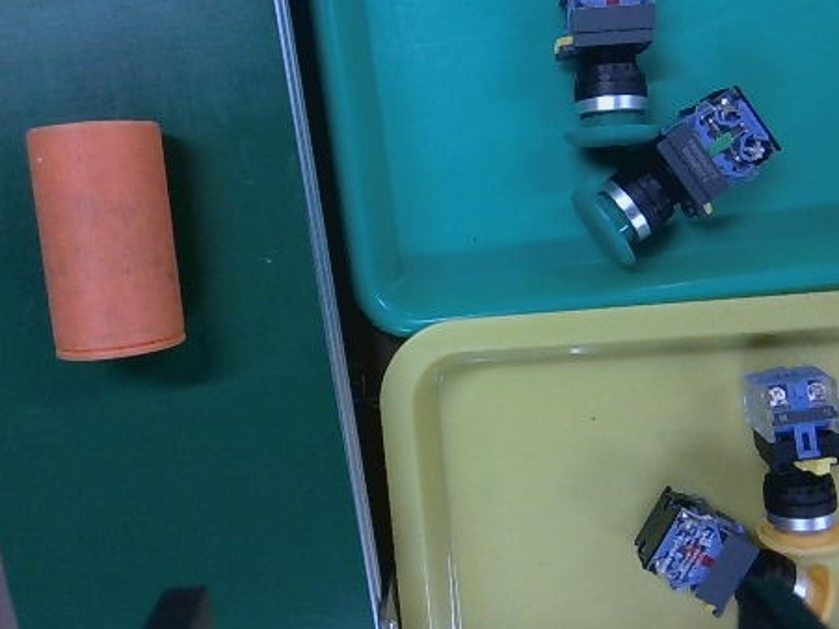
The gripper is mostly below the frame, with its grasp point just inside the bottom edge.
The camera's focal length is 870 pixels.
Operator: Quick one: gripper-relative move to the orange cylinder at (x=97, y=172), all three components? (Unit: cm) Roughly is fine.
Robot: 12 left, then 8 up, then 14 forward
